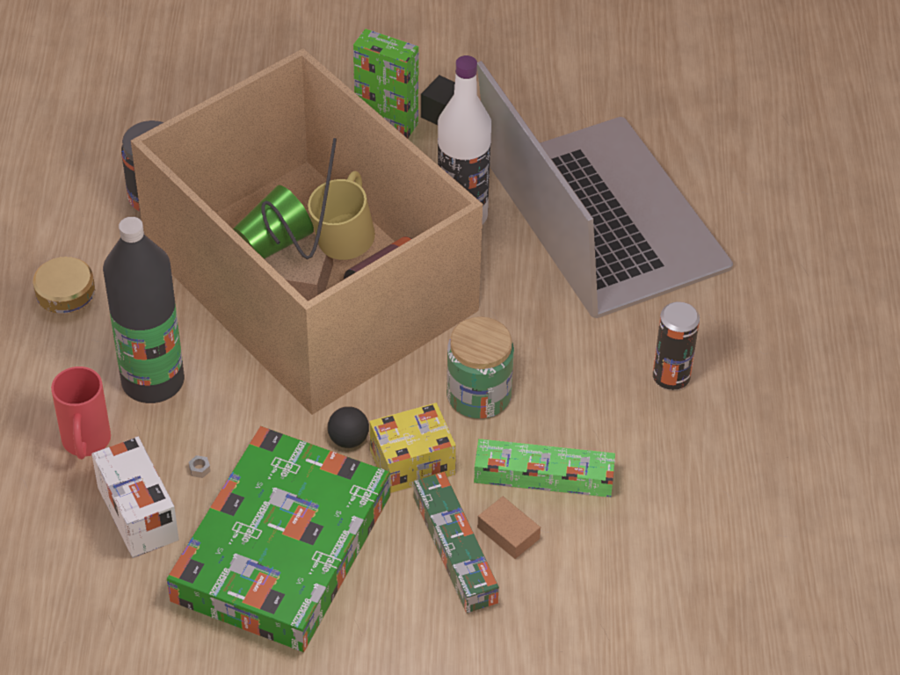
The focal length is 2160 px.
Q1. From where this photo was taken, how far away is the laptop at pixel 619,198? A rough figure will do.
A1. Roughly 3.2 meters from the viewpoint.

Q2. Camera distance of the box at pixel 412,446? A rough figure will do.
A2. Around 2.8 meters.

Q3. I need to know if the bottle at pixel 466,134 is closer than 5 meters to the camera.
A3. Yes

Q4. What's the camera depth reading for pixel 493,453? A rough figure will do.
A4. 2.9 meters, roughly.

